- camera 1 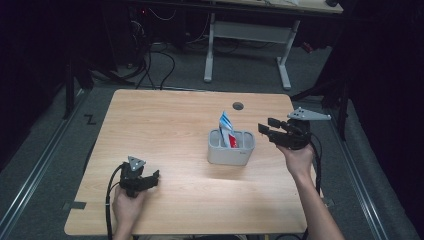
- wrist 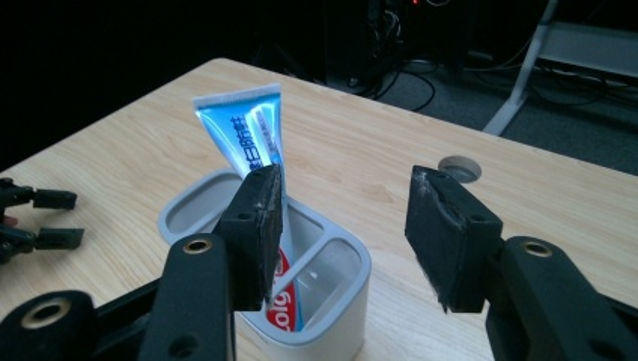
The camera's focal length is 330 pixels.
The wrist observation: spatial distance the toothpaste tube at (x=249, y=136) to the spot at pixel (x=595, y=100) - 1941 millimeters.
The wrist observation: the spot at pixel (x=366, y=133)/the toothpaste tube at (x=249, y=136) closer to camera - The toothpaste tube at (x=249, y=136).
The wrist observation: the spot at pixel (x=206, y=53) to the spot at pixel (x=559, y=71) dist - 1734 millimeters.
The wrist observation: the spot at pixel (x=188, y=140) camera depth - 484 millimeters.
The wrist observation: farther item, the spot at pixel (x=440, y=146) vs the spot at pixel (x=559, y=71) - The spot at pixel (x=559, y=71).
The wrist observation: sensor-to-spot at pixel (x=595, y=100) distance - 1544 millimeters.
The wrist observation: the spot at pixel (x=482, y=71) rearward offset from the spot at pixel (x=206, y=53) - 511 millimeters.
